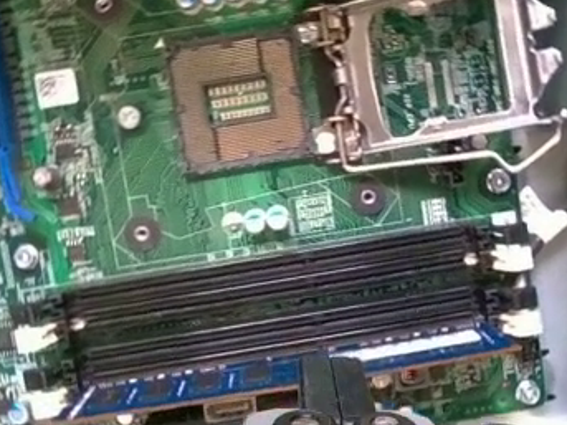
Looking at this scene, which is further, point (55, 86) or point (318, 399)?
point (55, 86)

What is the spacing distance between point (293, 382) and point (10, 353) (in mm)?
97

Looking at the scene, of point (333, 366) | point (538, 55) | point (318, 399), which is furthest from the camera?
point (538, 55)

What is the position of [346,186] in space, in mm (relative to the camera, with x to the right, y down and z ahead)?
(21, -9, 216)

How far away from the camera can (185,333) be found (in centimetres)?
21.4

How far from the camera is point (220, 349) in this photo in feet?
0.701

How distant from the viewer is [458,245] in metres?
0.212

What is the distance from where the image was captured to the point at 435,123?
19.8 centimetres

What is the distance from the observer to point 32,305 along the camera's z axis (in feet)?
0.654

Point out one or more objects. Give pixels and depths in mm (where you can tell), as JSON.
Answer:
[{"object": "open CPU socket", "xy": [235, 101], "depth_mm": 213}, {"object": "ram", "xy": [298, 372]}]

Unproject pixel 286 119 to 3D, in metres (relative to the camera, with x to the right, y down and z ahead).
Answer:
(0.001, -0.030, 0.212)

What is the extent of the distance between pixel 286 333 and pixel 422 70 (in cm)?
9.7

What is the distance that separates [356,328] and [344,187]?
0.151ft

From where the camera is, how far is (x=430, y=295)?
0.214m

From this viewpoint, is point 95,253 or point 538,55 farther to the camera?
point 95,253

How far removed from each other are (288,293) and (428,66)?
0.087 meters

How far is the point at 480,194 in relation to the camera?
0.216 m

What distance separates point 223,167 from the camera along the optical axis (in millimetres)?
212
